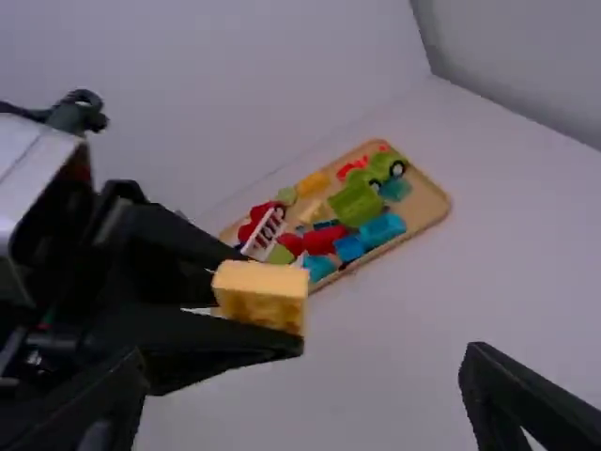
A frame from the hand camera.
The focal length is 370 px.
Next: overall length of the blue block @ 387,225. Measure in millimetres. No need to be exact. Use a full sentence. -> In the real world, the longest dimension of the blue block @ 387,225 is about 62 millimetres.
